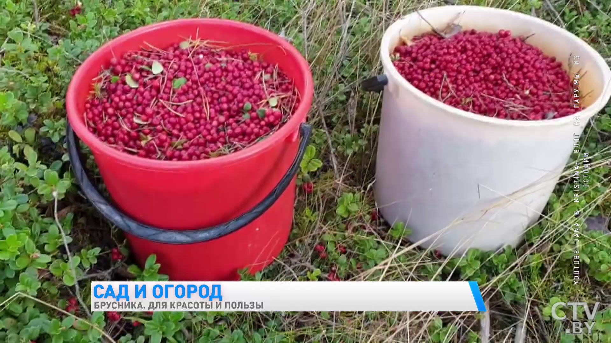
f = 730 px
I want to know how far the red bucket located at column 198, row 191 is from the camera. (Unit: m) approx. 0.78m
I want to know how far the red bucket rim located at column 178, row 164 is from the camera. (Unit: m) approx. 0.74m
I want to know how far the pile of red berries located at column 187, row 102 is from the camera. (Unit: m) approx. 0.84m
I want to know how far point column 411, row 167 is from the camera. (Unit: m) approx. 0.95m
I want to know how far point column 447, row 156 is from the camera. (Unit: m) approx. 0.89m
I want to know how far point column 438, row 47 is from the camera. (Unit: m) approx. 0.96m
